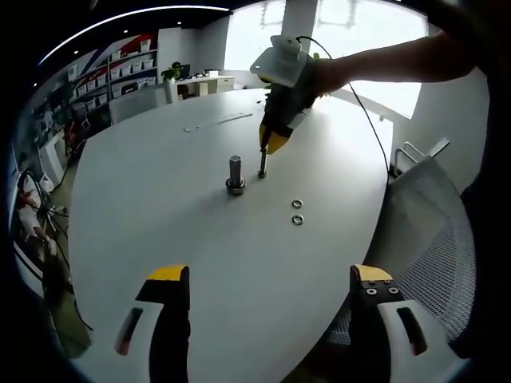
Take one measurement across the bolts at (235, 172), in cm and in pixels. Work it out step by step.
Real size ≈ 6.9 cm
Endpoints: (235, 155), (235, 195)
Apparent size = 195 - 155 = 40 px
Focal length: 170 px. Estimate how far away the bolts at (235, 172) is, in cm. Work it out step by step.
Distance from the camera = focal length * real size / apparent size = 170 * 6.9 / 40 = 29.3 cm
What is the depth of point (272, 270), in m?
0.203
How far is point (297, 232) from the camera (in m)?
0.252
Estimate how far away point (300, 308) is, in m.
0.167
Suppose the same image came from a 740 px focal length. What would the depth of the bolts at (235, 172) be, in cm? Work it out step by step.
Distance from the camera = focal length * real size / apparent size = 740 * 6.9 / 40 = 127.7 cm
